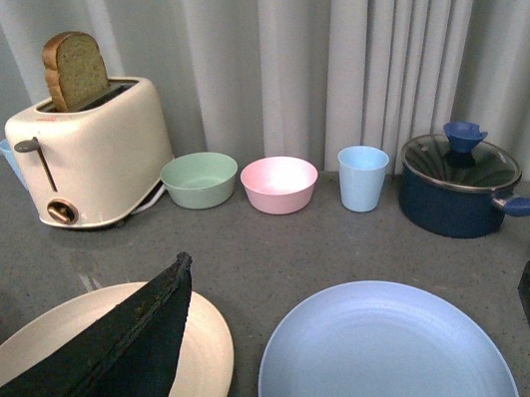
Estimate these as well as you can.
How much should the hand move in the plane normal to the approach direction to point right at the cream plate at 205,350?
117 millimeters to the left, 254 millimeters down
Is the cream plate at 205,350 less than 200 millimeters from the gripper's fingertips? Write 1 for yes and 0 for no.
0
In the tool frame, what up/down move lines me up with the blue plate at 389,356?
270 millimeters down
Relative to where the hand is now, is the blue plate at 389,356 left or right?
right
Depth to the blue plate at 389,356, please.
about 386 millimeters
